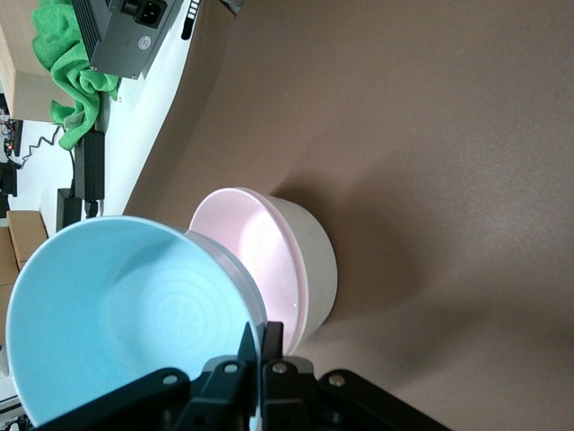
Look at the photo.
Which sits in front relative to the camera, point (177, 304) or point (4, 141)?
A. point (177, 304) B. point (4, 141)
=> A
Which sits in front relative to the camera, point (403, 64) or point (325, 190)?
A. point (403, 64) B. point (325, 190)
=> A
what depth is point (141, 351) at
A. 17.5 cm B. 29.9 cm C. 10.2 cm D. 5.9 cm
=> A
